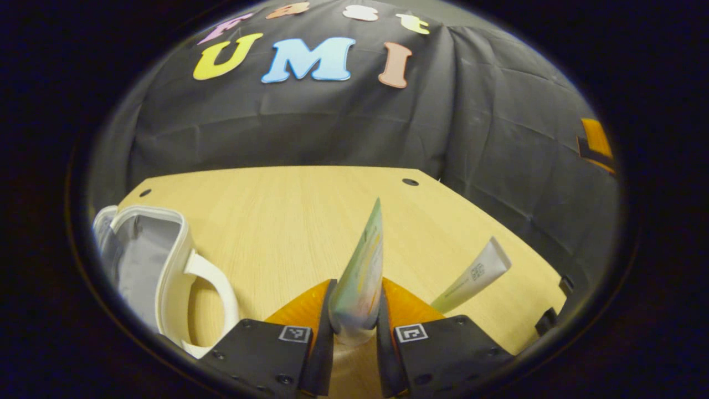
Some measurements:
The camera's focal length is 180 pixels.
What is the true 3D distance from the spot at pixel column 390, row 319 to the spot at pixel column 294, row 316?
~5.2 centimetres
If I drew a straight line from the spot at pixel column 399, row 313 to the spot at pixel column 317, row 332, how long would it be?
~4.6 centimetres
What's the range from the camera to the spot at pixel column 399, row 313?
~8.0 centimetres
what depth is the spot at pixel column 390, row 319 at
~7.4 centimetres
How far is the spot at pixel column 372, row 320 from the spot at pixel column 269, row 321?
~5.6 centimetres
